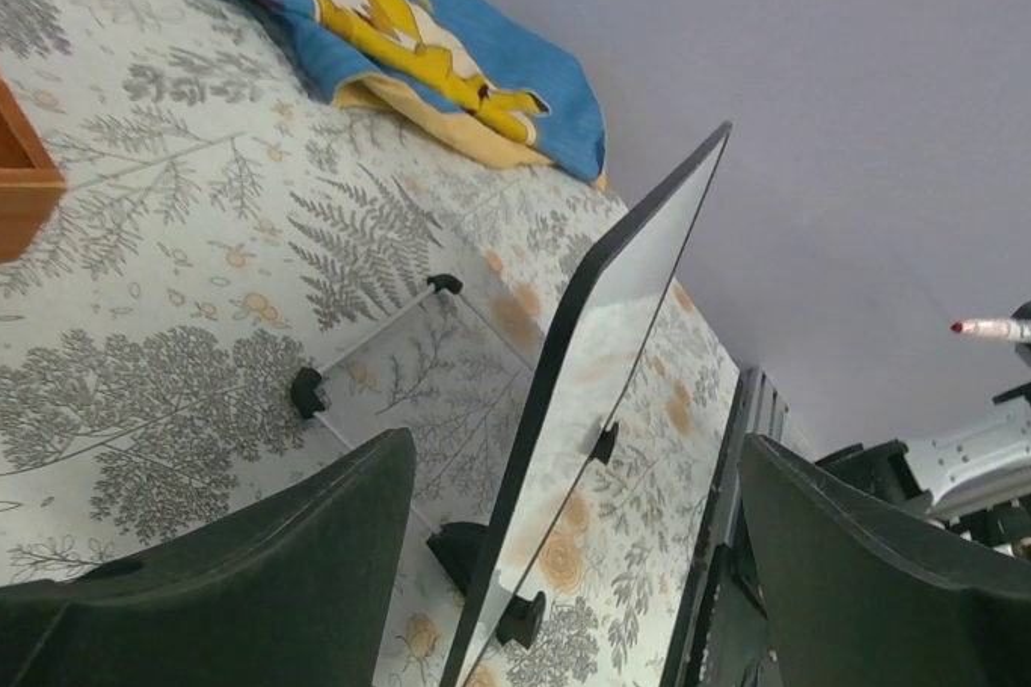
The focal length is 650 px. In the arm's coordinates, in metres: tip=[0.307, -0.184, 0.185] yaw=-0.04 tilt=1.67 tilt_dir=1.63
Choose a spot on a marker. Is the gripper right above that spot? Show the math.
Marker: pixel (1001, 328)
Spot straight below the gripper: (224, 662)
Error right in the image: about 0.163 m
Error up in the image: about 0.114 m
Image right, in the arm's axes = (cos(yaw), sin(yaw)) = (cos(-0.04), sin(-0.04)) = (0.999, -0.040)
Image up, in the arm's axes = (-sin(yaw), cos(yaw)) = (0.040, 0.999)
Move = error right * image right + error up * image up = 0.163 * (0.999, -0.040) + 0.114 * (0.040, 0.999) = (0.167, 0.107) m
New position = tip + move = (0.307, -0.184) + (0.167, 0.107) = (0.474, -0.077) m
Distance to move = sqrt(0.167^2 + 0.107^2) = 0.198 m
Lined up (within 0.02 m)? 0.198 >= 0.02, so no
